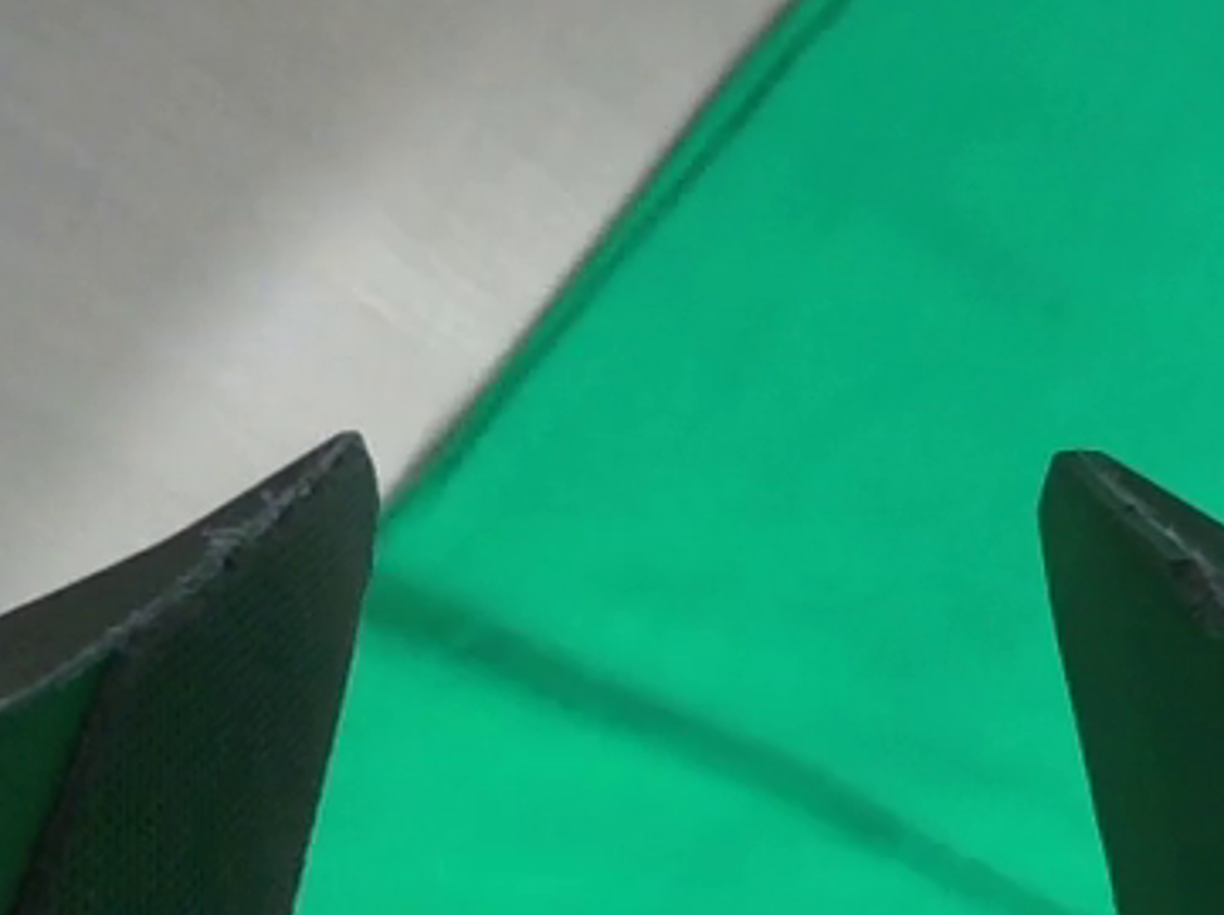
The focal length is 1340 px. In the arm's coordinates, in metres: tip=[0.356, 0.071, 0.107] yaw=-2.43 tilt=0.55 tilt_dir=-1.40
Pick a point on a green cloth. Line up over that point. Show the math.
Green cloth: at (1157, 147)
Going straight down, the gripper lands at: (561, 209)
Gap right in the image ≈ 0.119 m
Gap up in the image ≈ 0.002 m
Image right, in the arm's axes = (cos(yaw), sin(yaw)) = (cos(-2.43), sin(-2.43)) = (-0.757, -0.653)
Image up, in the arm's axes = (-sin(yaw), cos(yaw)) = (0.653, -0.757)
Move = gap right × image right + gap up × image up = 0.119 × (-0.757, -0.653) + 0.002 × (0.653, -0.757) = (-0.089, -0.079) m
Goal = tip + move = (0.356, 0.071) + (-0.089, -0.079) = (0.267, -0.008) m
Distance to move = √((-0.089)² + (-0.079)²) = 0.119 m
Lined up to begin with (within 0.02 m)? 0.119 ≥ 0.02, so no
